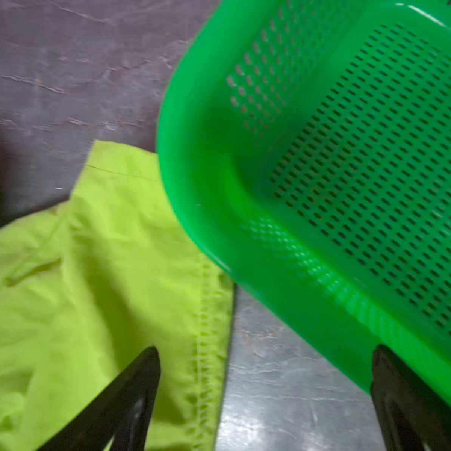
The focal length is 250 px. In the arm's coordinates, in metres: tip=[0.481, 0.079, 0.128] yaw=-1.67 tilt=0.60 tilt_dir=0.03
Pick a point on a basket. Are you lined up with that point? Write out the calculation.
Basket: pixel (201, 187)
Going straight down, the gripper lands at: (271, 306)
Offset right in the image ≈ -0.028 m
Offset up in the image ≈ 0.068 m
Image right, in the arm's axes = (cos(yaw), sin(yaw)) = (cos(-1.67), sin(-1.67)) = (-0.099, -0.995)
Image up, in the arm's axes = (-sin(yaw), cos(yaw)) = (0.995, -0.099)
Move = offset right * image right + offset up * image up = -0.028 * (-0.099, -0.995) + 0.068 * (0.995, -0.099) = (0.070, 0.021) m
New position = tip + move = (0.481, 0.079) + (0.070, 0.021) = (0.551, 0.100) m
Distance to move = sqrt(0.070^2 + 0.021^2) = 0.073 m
Lined up (within 0.02 m)? 0.073 >= 0.02, so no
